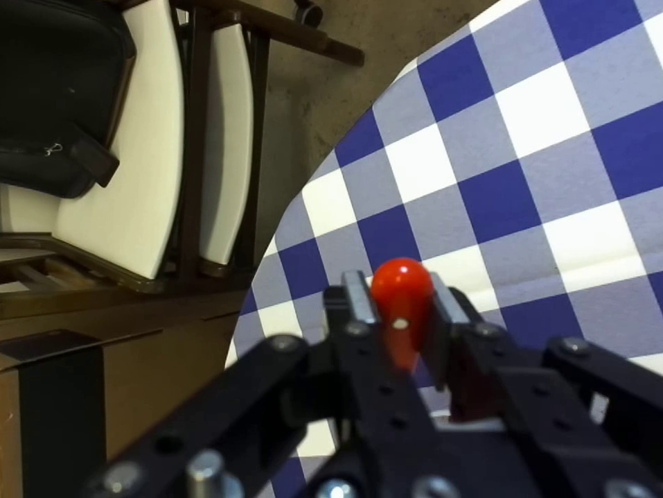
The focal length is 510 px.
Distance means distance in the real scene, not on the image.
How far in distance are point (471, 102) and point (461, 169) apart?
4.4 cm

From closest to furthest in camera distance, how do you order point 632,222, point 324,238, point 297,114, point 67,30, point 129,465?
point 129,465 < point 632,222 < point 324,238 < point 67,30 < point 297,114

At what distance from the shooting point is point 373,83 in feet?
4.50

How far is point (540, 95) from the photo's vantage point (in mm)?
321

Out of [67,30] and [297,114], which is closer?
[67,30]

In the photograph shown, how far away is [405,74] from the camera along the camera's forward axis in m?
0.37

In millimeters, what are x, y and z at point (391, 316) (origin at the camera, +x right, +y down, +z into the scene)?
(18, 21, 159)

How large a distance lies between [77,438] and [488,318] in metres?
0.84

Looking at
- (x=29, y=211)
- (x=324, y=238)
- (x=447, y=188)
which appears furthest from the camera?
(x=29, y=211)

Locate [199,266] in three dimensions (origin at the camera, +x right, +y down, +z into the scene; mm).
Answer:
(-263, 35, 991)

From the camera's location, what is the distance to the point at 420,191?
36.8 cm

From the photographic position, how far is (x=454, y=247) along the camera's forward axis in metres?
0.35

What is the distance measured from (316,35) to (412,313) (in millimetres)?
1152

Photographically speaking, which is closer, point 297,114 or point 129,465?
point 129,465

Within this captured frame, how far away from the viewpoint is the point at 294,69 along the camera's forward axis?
5.016 ft

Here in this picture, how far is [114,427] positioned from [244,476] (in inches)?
39.12

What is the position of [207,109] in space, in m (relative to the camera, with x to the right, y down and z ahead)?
(-0.234, -0.263, 0.942)

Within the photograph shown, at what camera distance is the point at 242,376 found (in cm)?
10.5

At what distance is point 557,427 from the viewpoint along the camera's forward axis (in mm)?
91

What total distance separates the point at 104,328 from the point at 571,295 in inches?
34.61

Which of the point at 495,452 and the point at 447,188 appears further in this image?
the point at 447,188

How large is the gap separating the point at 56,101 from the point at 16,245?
35.6cm

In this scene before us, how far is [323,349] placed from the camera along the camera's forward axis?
0.13m
